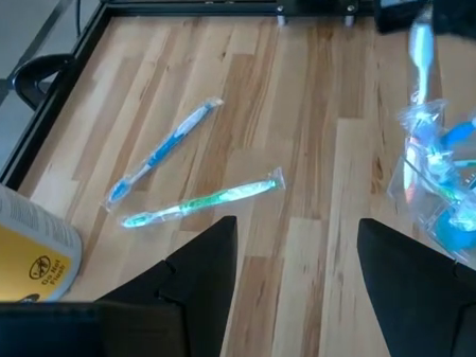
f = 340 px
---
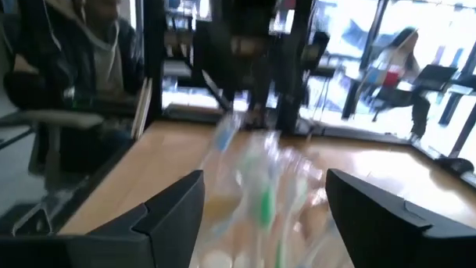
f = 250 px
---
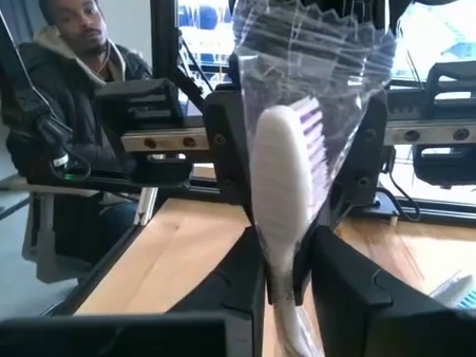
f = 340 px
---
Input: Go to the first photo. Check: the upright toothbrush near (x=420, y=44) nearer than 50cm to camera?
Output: Yep
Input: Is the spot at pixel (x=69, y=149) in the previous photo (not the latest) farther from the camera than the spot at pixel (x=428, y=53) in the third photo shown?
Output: Nope
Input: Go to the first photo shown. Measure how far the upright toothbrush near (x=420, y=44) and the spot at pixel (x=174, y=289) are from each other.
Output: 26.0cm
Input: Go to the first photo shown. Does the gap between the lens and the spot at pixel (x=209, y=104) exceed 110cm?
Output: Nope
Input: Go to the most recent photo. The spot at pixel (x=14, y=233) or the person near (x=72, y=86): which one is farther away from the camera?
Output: The spot at pixel (x=14, y=233)
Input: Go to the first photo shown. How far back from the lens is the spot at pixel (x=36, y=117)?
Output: 51.4cm
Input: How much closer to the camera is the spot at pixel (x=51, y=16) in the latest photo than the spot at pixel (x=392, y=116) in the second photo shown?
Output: 193.8cm
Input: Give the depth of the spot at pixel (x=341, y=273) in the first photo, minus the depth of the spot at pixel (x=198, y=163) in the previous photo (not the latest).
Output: -15.3cm
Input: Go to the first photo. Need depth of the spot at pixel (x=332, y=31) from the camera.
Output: 51.6cm
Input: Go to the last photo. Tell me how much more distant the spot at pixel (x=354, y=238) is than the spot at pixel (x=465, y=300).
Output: 13.9cm
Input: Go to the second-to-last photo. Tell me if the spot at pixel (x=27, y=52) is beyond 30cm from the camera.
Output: Yep
